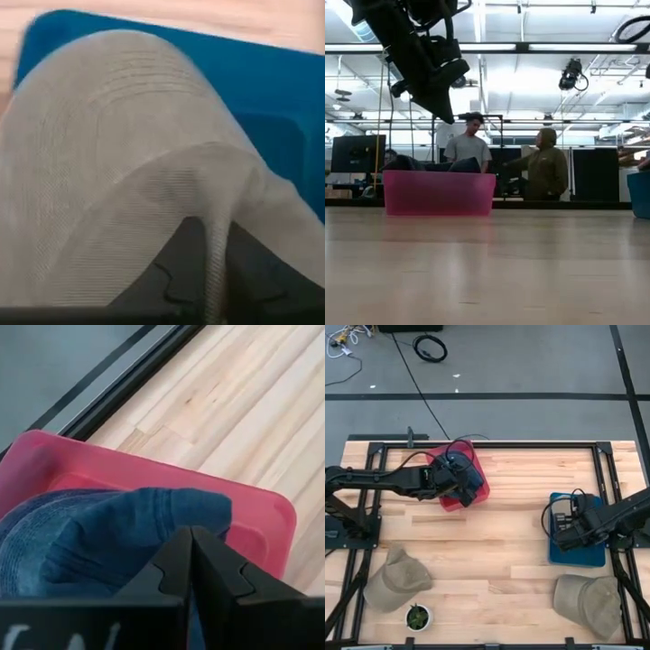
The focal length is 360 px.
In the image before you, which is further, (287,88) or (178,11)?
(178,11)

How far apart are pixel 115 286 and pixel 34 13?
0.709 ft

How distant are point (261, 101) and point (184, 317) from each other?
8.45 inches

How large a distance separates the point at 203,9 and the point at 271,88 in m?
0.085

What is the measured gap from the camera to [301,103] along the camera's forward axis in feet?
0.751

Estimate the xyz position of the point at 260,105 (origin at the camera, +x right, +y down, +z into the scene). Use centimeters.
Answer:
(6.6, -3.8, 23.7)

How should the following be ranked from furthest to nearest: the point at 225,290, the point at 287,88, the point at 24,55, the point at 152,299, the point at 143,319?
the point at 287,88 → the point at 24,55 → the point at 225,290 → the point at 152,299 → the point at 143,319

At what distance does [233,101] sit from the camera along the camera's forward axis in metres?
0.234

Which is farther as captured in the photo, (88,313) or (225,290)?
(225,290)

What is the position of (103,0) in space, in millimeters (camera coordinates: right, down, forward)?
(-42, -115, 257)

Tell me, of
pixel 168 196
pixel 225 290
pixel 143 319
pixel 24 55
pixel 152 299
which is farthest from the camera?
pixel 24 55

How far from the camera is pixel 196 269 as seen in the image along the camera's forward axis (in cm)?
7.0

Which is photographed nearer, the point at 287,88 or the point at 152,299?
the point at 152,299

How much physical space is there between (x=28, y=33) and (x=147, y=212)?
0.411 feet

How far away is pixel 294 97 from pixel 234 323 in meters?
0.182

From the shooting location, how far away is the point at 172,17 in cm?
25.8

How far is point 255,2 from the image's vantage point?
0.871 ft

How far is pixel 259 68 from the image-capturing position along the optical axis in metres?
0.207

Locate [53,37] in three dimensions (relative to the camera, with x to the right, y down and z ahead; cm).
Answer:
(-5.5, -6.3, 18.4)

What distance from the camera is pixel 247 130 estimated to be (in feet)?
0.792

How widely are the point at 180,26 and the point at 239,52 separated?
76mm

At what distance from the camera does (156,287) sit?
6.3cm

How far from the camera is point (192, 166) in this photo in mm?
111
